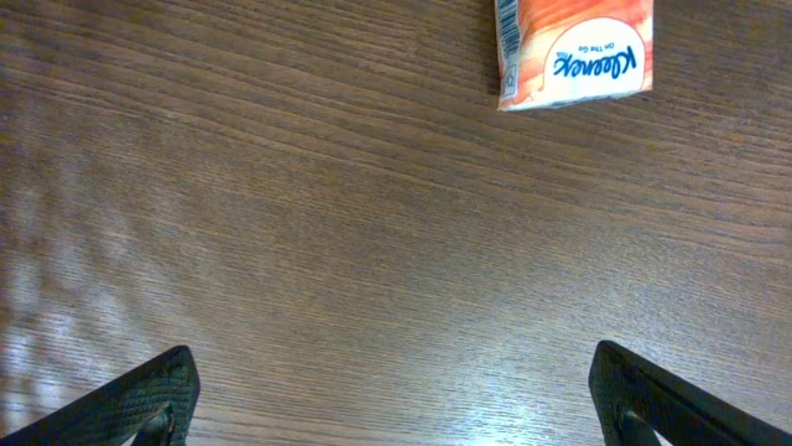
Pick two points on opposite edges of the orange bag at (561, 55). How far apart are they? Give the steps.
Actual size ≈ 5.3 cm
Edge pixels: (499, 55), (651, 55)
Size in the image = 651 - 499 = 152 px
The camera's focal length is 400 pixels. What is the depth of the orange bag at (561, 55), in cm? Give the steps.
Distance = focal length * actual size / size in the image = 400 * 5.3 / 152 = 13.9 cm
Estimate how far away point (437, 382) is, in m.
0.209
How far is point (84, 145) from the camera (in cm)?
17.8
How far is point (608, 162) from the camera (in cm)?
18.4
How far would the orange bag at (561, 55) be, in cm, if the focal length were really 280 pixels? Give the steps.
Distance = focal length * actual size / size in the image = 280 * 5.3 / 152 = 9.8 cm
